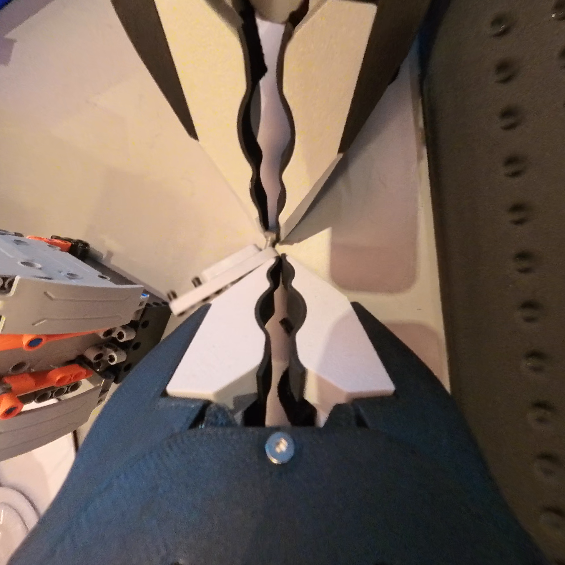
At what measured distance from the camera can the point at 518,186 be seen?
106 millimetres

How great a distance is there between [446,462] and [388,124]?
6.33 inches

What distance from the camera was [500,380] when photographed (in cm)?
10.8

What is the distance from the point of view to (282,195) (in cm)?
12.2

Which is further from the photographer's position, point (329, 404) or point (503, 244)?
point (503, 244)

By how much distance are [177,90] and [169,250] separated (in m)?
0.111

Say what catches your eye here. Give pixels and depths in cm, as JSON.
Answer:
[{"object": "cream table", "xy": [91, 171], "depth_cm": 19.7}, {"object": "dark perforated mat", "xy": [504, 275], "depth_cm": 10.7}]

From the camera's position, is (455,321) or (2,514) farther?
(2,514)

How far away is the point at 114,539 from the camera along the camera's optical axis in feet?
0.126

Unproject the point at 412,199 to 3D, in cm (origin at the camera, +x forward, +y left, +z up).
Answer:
(13.5, -7.4, 4.7)

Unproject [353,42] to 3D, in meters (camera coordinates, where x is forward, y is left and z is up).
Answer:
(0.071, -0.021, 0.072)

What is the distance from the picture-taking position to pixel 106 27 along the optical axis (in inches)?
7.73

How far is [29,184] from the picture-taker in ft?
0.708

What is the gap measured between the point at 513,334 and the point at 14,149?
0.401 meters

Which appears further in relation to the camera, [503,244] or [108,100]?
[108,100]

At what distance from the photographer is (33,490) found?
0.201 meters

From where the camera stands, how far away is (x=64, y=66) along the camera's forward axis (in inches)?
8.18

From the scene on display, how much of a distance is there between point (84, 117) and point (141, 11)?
0.624 ft
